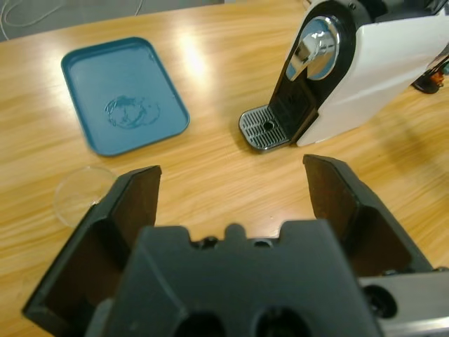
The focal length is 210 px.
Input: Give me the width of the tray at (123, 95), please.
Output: Roughly 17.2 cm.
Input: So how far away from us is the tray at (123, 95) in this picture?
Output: Roughly 37.9 cm.
